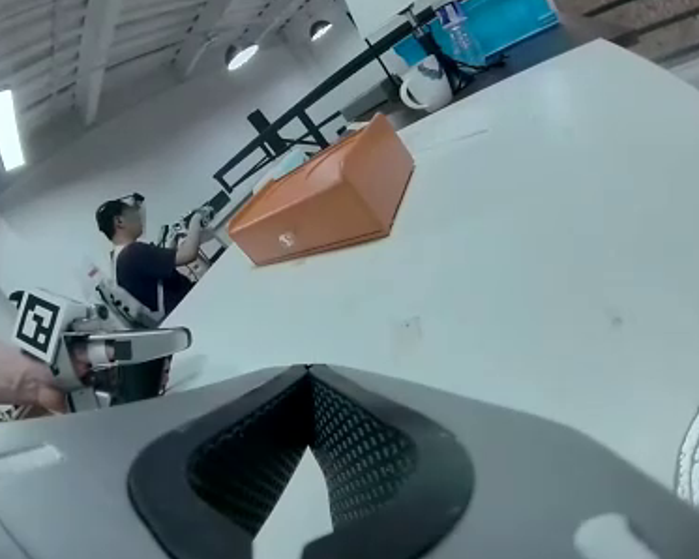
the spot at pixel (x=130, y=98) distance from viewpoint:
276 cm.
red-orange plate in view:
No.
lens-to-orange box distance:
24 cm.
